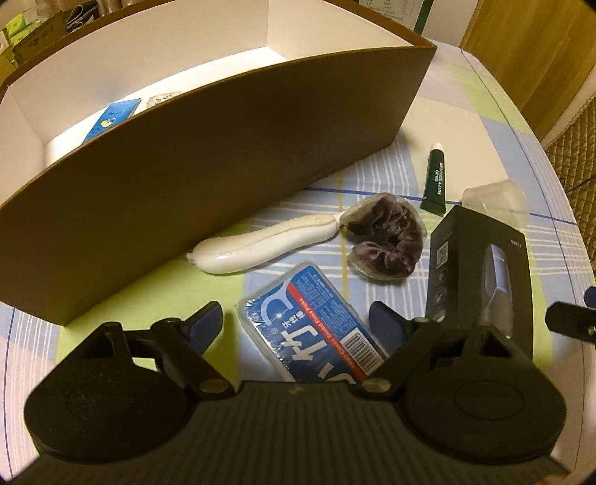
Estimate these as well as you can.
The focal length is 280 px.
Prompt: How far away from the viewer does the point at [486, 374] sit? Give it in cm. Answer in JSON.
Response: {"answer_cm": 5.3}

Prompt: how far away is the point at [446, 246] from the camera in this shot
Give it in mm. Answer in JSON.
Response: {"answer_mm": 178}

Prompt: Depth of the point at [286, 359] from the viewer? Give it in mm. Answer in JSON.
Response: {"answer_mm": 133}

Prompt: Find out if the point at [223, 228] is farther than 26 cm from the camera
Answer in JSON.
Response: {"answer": false}

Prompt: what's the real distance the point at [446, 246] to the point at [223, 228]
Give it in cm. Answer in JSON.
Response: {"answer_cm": 16.0}

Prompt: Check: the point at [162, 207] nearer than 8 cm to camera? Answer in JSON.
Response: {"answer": false}

